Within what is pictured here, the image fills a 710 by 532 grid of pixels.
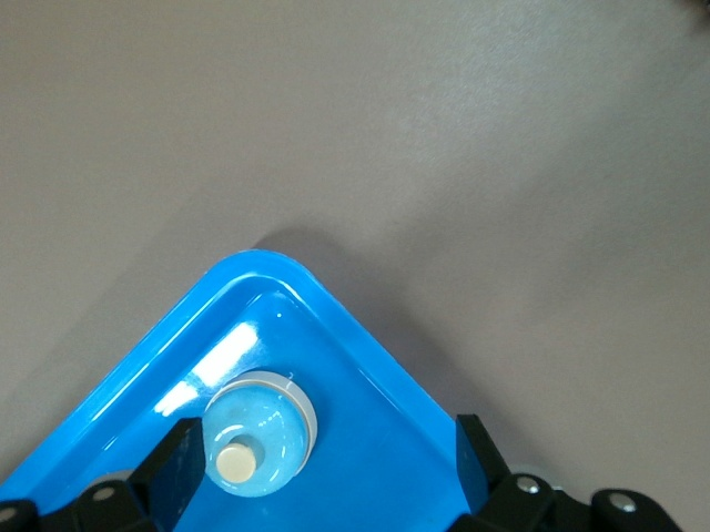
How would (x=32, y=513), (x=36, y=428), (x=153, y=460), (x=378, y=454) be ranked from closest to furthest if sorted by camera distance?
(x=32, y=513) → (x=153, y=460) → (x=378, y=454) → (x=36, y=428)

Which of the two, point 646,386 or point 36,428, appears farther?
point 36,428

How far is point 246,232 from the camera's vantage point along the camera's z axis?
245 millimetres

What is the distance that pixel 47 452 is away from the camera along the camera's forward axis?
0.748 ft

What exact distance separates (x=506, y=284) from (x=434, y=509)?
0.138 metres

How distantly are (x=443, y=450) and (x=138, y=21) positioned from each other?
0.286 m

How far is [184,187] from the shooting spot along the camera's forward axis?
246 millimetres

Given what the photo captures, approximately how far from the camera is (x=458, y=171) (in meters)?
0.230

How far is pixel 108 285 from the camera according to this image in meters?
0.257

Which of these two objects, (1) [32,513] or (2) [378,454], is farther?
(2) [378,454]

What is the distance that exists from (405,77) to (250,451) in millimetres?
208

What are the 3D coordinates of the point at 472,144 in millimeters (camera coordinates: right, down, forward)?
(61, -66, 228)

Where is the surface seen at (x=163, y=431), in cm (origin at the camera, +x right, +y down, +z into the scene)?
(-11.7, 9.9, 25.8)

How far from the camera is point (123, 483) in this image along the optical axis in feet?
0.356

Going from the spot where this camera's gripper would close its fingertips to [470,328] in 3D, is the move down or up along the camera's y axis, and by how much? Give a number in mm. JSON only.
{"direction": "up", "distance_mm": 26}

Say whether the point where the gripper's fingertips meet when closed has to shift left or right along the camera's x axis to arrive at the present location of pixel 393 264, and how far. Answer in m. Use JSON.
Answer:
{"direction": "right", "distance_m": 0.031}

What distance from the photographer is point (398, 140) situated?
0.231 meters

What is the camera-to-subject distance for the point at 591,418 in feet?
0.777

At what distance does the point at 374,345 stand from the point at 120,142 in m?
0.186

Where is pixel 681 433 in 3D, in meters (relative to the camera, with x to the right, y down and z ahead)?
(0.177, 0.091, 0.233)

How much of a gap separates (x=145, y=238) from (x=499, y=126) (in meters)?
0.209

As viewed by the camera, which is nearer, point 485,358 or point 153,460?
point 153,460

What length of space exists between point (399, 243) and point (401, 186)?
0.031 metres

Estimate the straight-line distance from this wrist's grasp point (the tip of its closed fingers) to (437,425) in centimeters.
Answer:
7.4

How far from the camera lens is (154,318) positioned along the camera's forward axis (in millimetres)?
256

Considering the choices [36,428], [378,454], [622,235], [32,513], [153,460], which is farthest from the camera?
[36,428]

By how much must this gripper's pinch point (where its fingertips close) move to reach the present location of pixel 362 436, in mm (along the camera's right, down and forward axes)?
(14, 38, 85)
